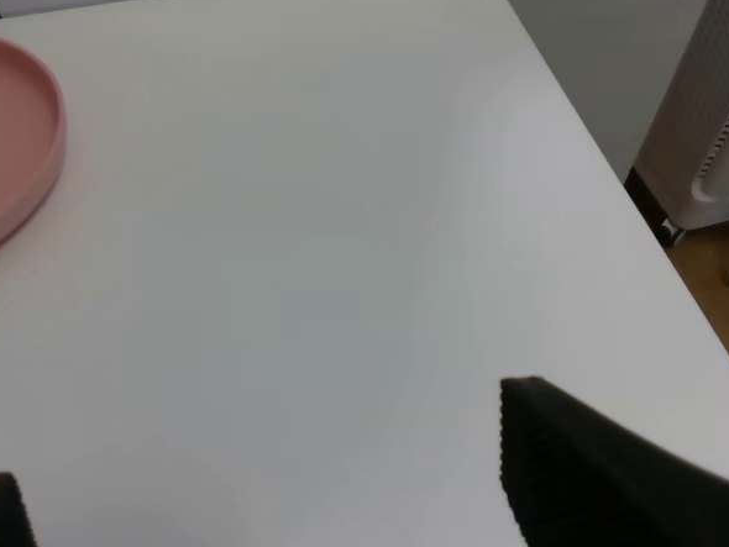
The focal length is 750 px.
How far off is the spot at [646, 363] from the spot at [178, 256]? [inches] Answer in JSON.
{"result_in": 9.4}
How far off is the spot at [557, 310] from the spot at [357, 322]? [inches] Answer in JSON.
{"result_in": 3.9}
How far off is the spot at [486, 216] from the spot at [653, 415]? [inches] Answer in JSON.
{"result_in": 5.4}
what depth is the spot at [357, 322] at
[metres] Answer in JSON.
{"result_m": 0.371}
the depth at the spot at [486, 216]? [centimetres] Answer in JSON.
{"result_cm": 41.7}
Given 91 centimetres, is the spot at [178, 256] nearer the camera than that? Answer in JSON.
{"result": true}
